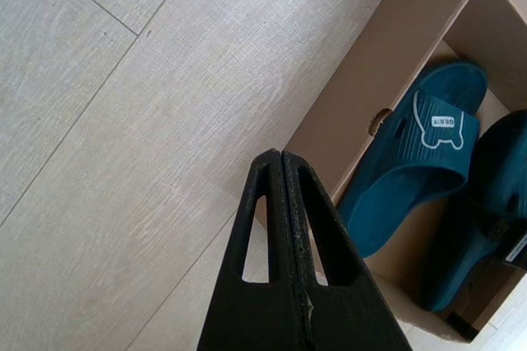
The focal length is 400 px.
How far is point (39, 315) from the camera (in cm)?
40.8
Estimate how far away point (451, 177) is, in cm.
46.7
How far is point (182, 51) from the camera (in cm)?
37.5
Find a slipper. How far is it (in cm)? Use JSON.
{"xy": [412, 170], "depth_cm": 47.7}
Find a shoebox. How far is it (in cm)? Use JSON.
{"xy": [445, 19], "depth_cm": 34.7}
